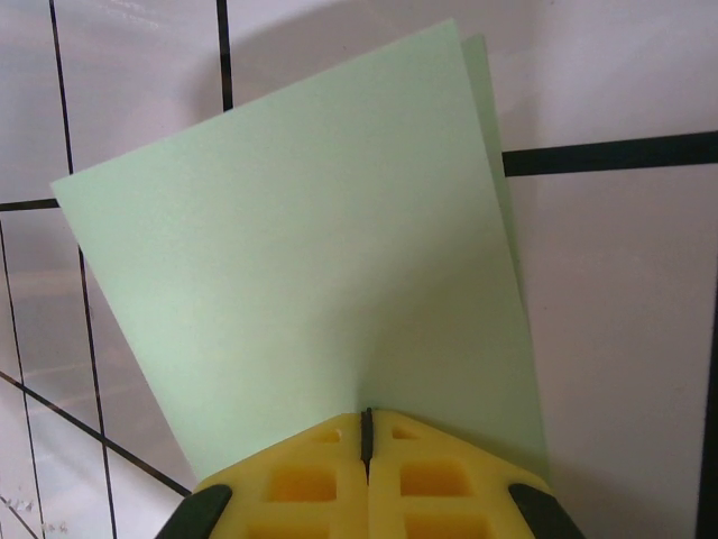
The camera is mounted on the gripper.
**Question:** Along the viewing direction, how far away is the tiled table at (628, 338)?
**Answer:** 6.4cm

**Question:** Find the distance between the spot at (590, 284) and the camera.
**Answer:** 6.6cm

**Question:** The spot at (636, 323): more than 10cm from the lens or not? Yes or no?
**Answer:** no

